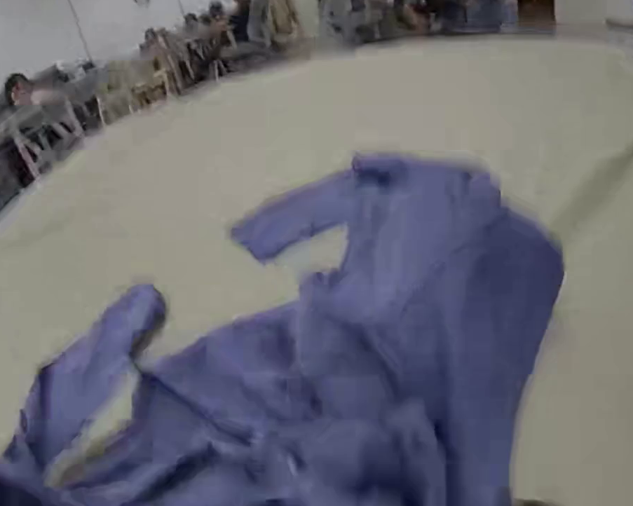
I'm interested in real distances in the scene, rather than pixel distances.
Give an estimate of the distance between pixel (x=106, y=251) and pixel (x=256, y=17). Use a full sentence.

A string stretched from pixel (x=106, y=251) to pixel (x=256, y=17) would measure 4.73 m.

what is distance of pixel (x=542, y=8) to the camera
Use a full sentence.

In this image, the depth of pixel (x=542, y=8) is roughly 5.26 m.

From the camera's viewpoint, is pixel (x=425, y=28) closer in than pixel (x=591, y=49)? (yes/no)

No

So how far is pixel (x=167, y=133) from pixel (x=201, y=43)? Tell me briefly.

The Euclidean distance from pixel (x=167, y=133) to pixel (x=201, y=43) measures 4.55 m.

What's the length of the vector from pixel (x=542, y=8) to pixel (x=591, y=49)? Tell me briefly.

The distance of pixel (x=542, y=8) from pixel (x=591, y=49) is about 6.38 m.

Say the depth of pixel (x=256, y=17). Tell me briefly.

The camera is separated from pixel (x=256, y=17) by 4.28 m.

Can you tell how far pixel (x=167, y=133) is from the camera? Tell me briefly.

Along the camera's viewing axis, pixel (x=167, y=133) is 0.94 m out.

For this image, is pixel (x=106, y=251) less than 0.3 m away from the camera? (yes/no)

No

